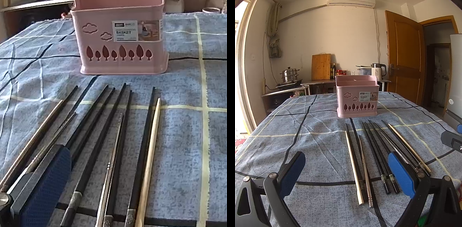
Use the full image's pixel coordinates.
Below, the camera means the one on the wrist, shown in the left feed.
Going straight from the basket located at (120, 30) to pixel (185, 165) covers 23.2 cm.
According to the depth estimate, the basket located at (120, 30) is 36.4 cm from the camera.
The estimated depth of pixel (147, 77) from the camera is 37.7 cm.
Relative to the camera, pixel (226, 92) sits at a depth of 30.7 cm.
